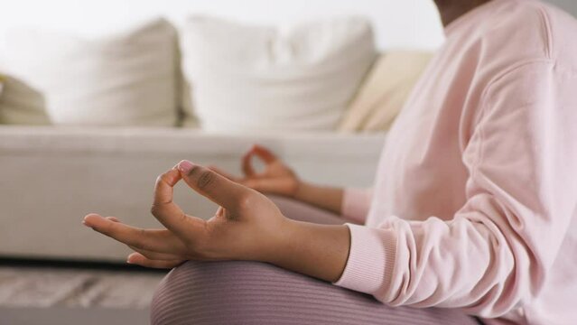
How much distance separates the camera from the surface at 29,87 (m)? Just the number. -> 3.48
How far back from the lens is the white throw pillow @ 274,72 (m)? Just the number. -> 3.36
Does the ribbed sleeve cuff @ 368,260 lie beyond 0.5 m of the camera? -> yes
